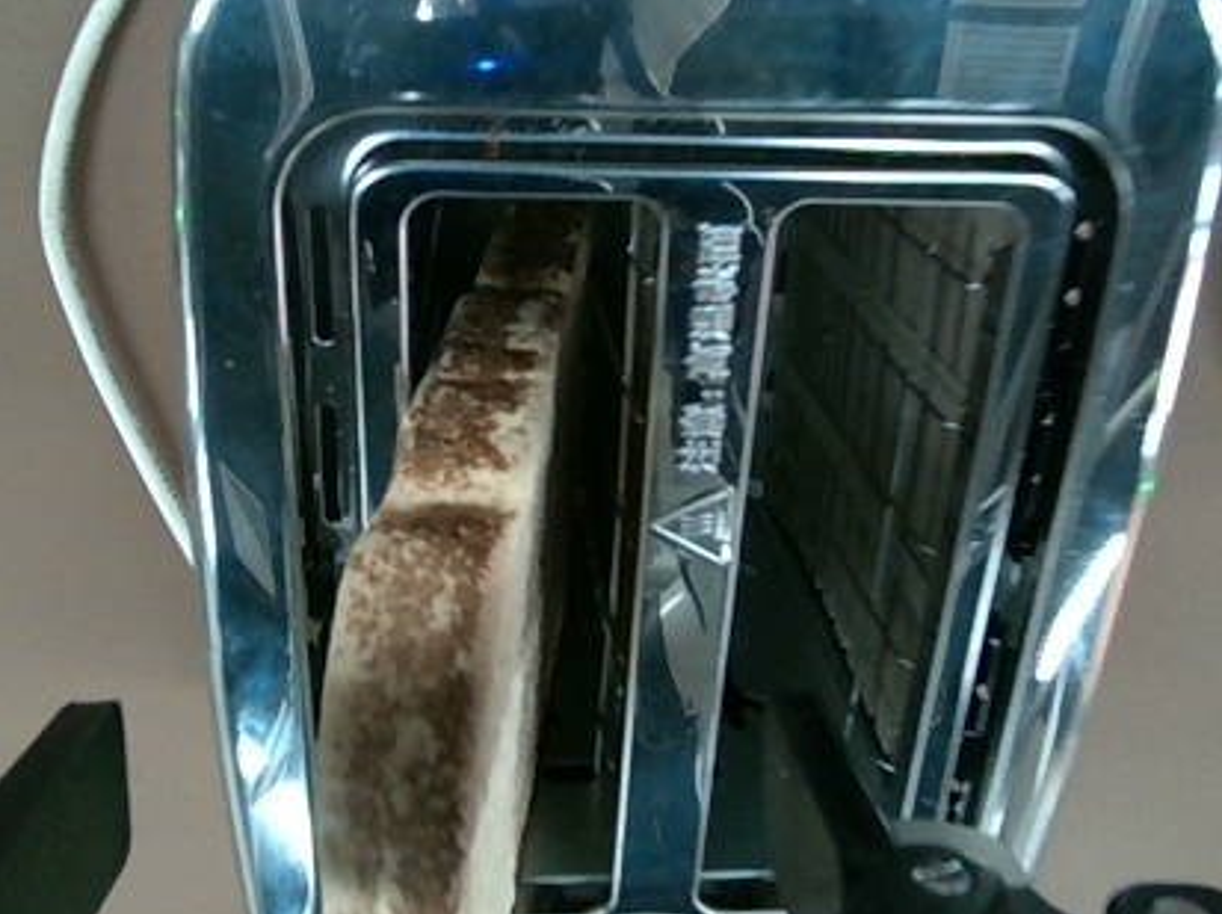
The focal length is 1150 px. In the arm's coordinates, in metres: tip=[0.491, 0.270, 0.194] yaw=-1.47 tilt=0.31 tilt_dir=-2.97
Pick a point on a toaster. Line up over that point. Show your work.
Toaster: pixel (865, 51)
Spot straight below the gripper: (452, 726)
Error right in the image: about 0.057 m
Error up in the image: about 0.091 m
Image right, in the arm's axes = (cos(yaw), sin(yaw)) = (cos(-1.47), sin(-1.47)) = (0.101, -0.995)
Image up, in the arm's axes = (-sin(yaw), cos(yaw)) = (0.995, 0.101)
Move = error right * image right + error up * image up = 0.057 * (0.101, -0.995) + 0.091 * (0.995, 0.101) = (0.096, -0.048) m
Goal = tip + move = (0.491, 0.270) + (0.096, -0.048) = (0.587, 0.222) m
Distance to move = sqrt(0.096^2 + (-0.048)^2) = 0.107 m
Lined up before moving (within 0.02 m)? 0.107 >= 0.02, so no
